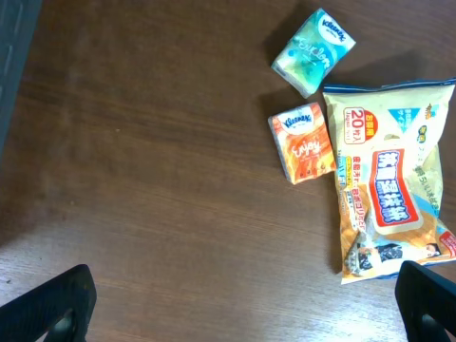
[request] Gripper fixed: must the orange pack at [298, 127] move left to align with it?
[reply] yes
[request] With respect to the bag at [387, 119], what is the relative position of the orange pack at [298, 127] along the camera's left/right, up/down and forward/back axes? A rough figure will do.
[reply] left: 93 millimeters, down: 10 millimeters, back: 8 millimeters
